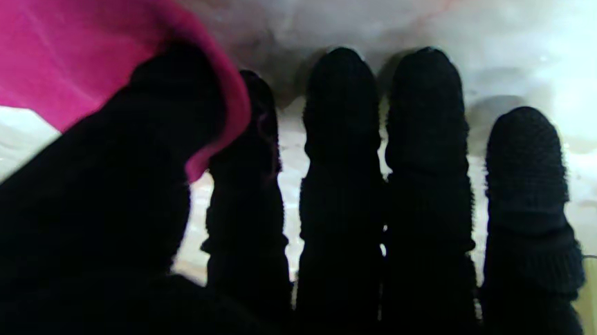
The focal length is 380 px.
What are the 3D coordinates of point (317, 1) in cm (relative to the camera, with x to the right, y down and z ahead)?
(0.4, -3.7, 8.4)

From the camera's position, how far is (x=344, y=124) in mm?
96

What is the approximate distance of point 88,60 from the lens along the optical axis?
0.397 feet

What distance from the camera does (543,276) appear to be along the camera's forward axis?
0.308 feet

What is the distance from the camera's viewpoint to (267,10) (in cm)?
8.9

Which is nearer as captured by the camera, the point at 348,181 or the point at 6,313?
the point at 6,313

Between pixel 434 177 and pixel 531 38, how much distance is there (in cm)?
3.8

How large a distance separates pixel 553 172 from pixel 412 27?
5.0cm

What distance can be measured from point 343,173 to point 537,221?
0.169 feet

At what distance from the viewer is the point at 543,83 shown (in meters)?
0.089

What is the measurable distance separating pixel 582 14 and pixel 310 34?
5.9 centimetres

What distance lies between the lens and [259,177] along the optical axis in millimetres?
111

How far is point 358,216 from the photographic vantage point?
0.099 m

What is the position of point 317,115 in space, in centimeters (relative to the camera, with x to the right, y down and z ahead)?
(0.5, -1.4, 10.0)

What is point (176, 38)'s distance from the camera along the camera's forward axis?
0.103 m

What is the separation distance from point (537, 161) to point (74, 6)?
12.7cm

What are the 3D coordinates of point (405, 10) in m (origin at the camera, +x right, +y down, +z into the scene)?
(0.023, -0.034, 0.081)

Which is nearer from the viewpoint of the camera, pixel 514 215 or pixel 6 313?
pixel 6 313

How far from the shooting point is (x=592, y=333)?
15.8 cm

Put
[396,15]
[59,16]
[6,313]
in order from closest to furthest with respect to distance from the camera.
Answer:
[6,313] → [396,15] → [59,16]

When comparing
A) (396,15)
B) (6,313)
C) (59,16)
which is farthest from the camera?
(59,16)

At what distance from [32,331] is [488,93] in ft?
0.339
